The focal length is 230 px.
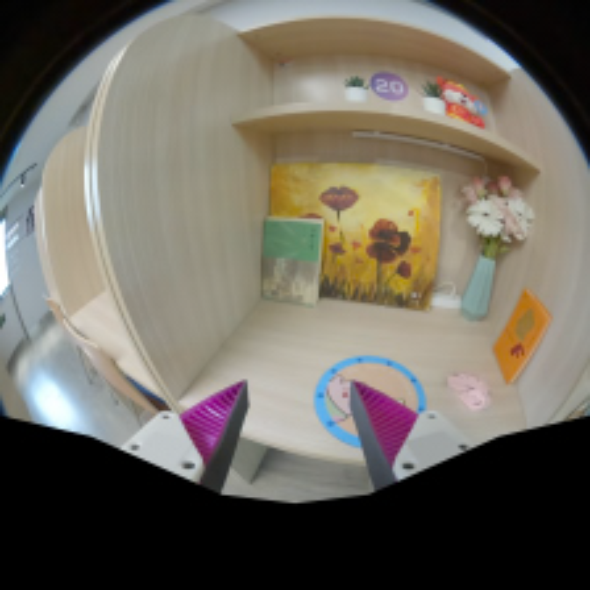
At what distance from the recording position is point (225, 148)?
405 millimetres

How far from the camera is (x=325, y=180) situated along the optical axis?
586 mm

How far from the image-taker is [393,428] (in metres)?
0.089

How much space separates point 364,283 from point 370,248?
0.099m

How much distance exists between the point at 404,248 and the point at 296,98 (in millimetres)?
555

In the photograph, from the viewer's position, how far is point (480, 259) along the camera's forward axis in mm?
467

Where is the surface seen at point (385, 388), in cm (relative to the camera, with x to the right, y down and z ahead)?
(17.3, 18.1, 39.2)

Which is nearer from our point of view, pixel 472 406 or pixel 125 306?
pixel 125 306

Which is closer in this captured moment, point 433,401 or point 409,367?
point 433,401

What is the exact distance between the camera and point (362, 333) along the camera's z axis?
1.787ft

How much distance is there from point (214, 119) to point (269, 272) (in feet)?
1.477

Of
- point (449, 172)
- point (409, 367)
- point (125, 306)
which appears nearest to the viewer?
point (125, 306)

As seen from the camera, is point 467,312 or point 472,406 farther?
point 467,312

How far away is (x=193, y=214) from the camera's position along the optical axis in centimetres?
37.3

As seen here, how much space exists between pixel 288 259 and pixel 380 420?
22.61 inches

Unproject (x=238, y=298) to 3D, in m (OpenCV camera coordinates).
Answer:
(-0.146, 0.012, 0.578)

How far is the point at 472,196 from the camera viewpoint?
0.423 metres

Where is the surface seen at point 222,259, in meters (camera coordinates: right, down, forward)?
(-0.161, -0.077, 0.488)

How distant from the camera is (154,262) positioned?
307 mm

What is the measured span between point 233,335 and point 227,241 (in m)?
0.233

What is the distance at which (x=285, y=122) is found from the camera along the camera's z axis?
43.2cm

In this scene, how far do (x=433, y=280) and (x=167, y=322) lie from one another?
2.125 feet

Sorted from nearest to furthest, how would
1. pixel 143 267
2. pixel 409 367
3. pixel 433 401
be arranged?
pixel 143 267, pixel 433 401, pixel 409 367
